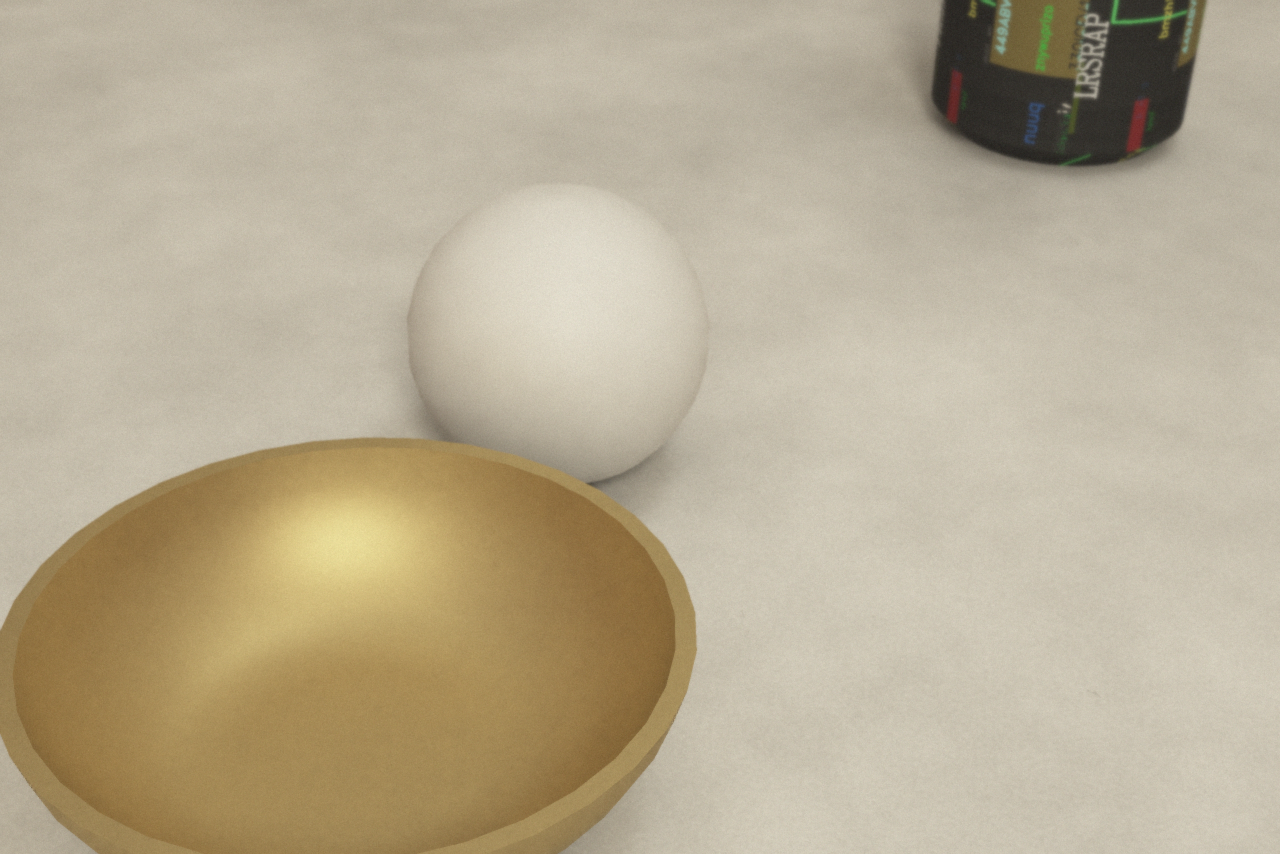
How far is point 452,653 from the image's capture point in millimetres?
293

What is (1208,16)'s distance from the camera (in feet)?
1.844

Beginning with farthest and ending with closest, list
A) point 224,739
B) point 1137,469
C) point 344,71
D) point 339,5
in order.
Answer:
point 339,5
point 344,71
point 1137,469
point 224,739

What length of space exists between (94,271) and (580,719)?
0.622ft

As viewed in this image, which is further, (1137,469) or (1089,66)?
(1089,66)

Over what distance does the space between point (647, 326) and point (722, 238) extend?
12.1 centimetres

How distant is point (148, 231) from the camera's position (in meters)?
0.424

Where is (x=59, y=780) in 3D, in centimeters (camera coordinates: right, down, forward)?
(-7.7, 4.7, 24.4)

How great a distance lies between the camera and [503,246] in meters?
0.311

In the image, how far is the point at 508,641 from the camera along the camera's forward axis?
11.51 inches

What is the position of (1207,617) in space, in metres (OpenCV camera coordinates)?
(0.096, 0.032, 0.312)

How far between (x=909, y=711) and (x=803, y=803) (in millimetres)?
28

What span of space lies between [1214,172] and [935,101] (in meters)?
0.073

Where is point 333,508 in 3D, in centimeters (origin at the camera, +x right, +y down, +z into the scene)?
(-5.0, 1.3, 30.1)

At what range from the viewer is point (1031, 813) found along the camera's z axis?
0.272 meters

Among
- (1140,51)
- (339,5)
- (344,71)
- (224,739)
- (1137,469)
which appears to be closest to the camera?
(224,739)

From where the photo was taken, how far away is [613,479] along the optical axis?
0.343m

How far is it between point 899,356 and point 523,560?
120 millimetres

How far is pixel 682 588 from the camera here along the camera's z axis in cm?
27.0

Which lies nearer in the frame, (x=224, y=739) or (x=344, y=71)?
(x=224, y=739)

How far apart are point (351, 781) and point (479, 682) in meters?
0.028

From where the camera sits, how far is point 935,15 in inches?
21.94

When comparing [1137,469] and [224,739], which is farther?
[1137,469]
